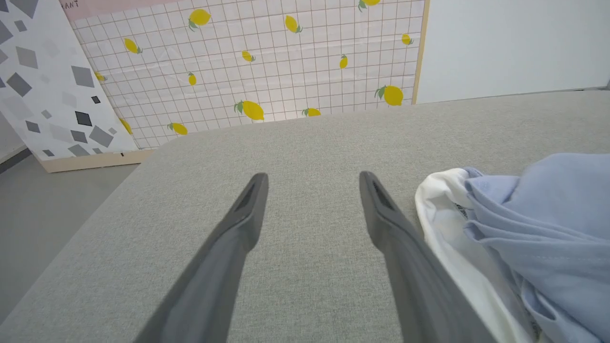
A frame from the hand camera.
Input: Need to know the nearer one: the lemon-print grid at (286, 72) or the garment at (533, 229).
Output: The garment
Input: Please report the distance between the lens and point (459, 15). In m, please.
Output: 0.959 metres
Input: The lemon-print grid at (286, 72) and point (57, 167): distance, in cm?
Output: 127.3 centimetres
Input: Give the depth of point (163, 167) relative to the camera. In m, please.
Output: 0.381 metres
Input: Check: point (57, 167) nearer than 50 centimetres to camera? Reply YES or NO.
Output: NO
